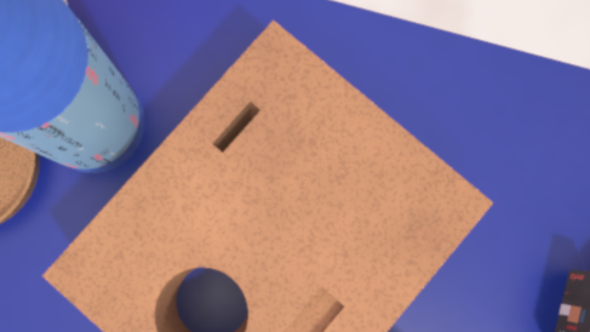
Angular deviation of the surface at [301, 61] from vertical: 90°
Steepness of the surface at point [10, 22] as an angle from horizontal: 60°
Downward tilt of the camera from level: 78°
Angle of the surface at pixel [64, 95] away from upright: 0°
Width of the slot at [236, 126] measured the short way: 0.7 cm
